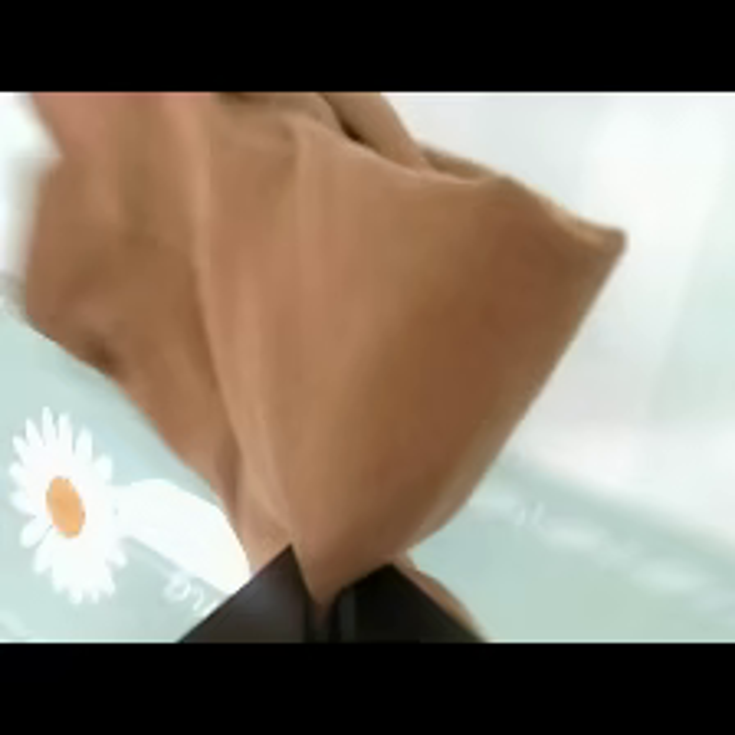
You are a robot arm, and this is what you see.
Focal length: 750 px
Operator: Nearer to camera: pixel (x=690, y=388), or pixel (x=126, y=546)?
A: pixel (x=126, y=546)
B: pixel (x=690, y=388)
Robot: B
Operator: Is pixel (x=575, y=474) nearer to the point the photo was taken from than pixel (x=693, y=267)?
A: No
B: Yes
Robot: A
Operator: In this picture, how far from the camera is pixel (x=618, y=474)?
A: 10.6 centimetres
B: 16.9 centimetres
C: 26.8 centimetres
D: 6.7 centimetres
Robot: C
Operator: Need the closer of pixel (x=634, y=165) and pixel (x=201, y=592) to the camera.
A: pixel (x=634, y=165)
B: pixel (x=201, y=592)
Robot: A
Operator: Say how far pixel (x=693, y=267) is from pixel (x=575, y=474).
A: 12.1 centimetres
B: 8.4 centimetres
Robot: B
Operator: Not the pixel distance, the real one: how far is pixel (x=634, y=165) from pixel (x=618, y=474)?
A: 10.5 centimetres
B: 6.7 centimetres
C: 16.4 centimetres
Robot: A
